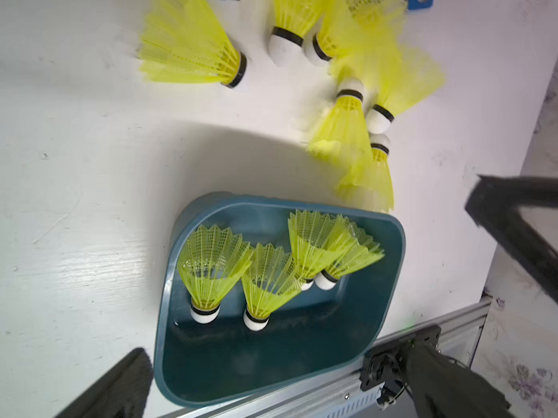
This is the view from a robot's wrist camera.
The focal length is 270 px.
Operator: i need the depth for the spot at pixel (21,124)
Options: 16.9 centimeters | 68.8 centimeters | 43.1 centimeters | 27.0 centimeters
Robot: 16.9 centimeters
Operator: Camera distance of the spot at pixel (250,255)?
Options: 5.3 centimeters | 22.6 centimeters | 46.8 centimeters | 11.0 centimeters
Robot: 22.6 centimeters
Operator: How far is the spot at pixel (65,381) from where the picture was taken?
Options: 22.2 centimeters | 47.4 centimeters | 15.2 centimeters | 32.5 centimeters
Robot: 22.2 centimeters
Operator: Tell me how far into the scene the spot at pixel (463,20) sits, measured from the camera.
Options: 33.0 centimeters | 48.1 centimeters
Robot: 33.0 centimeters
Operator: i need the depth for the spot at pixel (7,172)
Options: 75.1 centimeters | 35.9 centimeters | 17.2 centimeters
Robot: 17.2 centimeters
